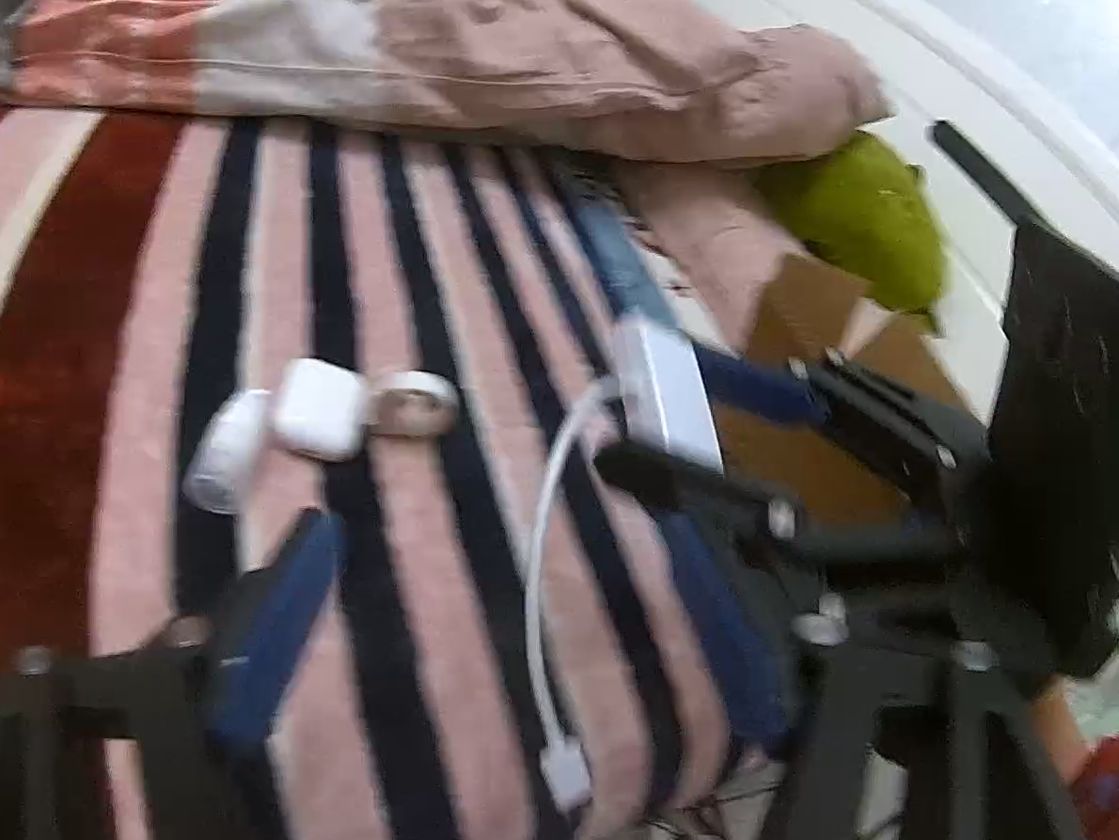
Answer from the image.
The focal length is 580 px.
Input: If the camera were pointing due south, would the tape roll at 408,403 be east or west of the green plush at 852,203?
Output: east
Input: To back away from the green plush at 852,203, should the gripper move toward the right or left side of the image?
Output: left
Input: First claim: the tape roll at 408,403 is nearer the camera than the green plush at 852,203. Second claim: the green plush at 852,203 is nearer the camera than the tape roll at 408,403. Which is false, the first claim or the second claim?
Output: the second claim
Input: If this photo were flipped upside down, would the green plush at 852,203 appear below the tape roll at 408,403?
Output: yes
